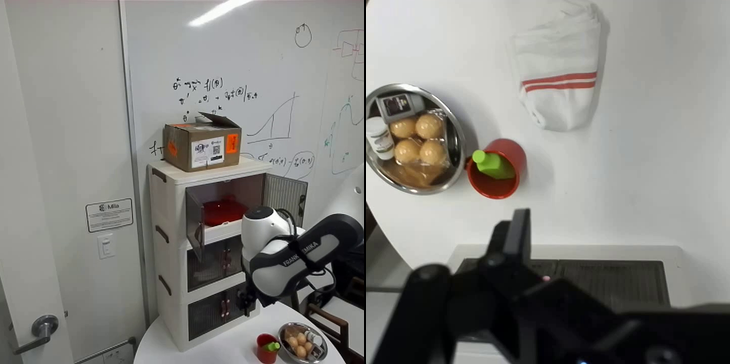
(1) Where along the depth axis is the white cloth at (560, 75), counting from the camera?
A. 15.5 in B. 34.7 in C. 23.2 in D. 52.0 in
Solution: C
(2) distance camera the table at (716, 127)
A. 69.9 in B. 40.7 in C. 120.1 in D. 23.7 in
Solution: D
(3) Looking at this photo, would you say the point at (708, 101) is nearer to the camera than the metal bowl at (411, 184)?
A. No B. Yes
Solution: B
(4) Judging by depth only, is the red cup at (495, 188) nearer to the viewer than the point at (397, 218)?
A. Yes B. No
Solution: A
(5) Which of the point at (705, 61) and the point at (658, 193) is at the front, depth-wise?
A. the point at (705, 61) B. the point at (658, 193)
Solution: A
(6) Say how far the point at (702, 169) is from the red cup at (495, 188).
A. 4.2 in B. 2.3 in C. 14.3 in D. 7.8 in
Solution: C
